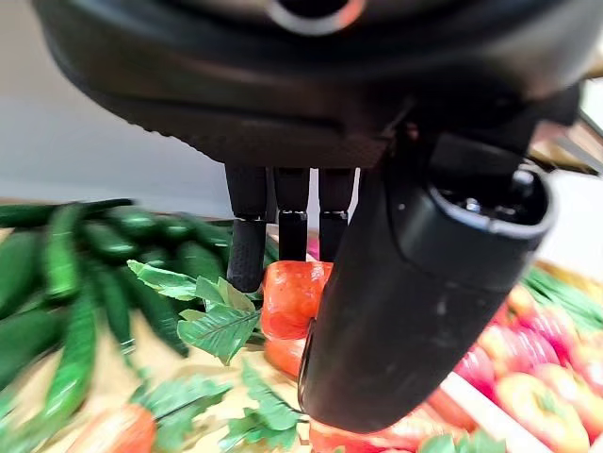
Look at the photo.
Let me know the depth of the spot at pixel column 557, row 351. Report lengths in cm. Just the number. 34.1
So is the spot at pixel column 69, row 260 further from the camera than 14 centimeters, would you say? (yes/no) Yes.
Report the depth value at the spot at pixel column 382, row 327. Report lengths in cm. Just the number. 6.0
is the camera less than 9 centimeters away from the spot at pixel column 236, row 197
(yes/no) No.
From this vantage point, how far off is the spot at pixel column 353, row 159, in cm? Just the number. 7.1
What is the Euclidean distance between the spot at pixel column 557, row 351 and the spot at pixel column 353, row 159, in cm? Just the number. 41.9
